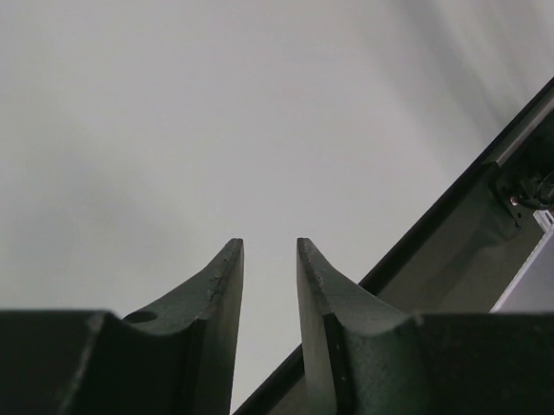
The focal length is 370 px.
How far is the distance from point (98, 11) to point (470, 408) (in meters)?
0.342

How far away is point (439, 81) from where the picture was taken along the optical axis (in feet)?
1.402

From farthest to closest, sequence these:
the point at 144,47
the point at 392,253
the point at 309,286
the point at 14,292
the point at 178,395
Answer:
the point at 392,253
the point at 144,47
the point at 14,292
the point at 309,286
the point at 178,395

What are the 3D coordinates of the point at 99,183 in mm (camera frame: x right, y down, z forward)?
(-133, -19, 276)

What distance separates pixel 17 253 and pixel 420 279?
1.181 feet

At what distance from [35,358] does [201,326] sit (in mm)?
35

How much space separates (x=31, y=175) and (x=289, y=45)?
0.246 metres

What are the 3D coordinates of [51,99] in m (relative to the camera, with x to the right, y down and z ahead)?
(-0.165, -0.079, 0.266)

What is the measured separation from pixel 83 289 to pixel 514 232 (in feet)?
1.540

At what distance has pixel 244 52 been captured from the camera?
33.1cm

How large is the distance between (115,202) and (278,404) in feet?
0.715

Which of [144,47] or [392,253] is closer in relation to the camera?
[144,47]

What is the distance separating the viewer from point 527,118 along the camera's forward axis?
486 mm

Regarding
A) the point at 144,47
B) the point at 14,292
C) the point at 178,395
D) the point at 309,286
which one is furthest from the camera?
the point at 144,47

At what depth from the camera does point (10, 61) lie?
0.257 m

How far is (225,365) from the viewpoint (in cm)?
9.3

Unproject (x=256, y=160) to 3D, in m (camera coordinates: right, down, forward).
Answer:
(-0.018, -0.043, 0.330)

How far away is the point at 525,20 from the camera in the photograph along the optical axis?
502 mm

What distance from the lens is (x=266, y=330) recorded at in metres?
0.324

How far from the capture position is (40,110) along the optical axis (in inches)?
10.35

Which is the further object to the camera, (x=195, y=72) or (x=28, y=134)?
(x=195, y=72)

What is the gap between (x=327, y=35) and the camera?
0.369 metres

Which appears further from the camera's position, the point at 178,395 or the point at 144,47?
the point at 144,47
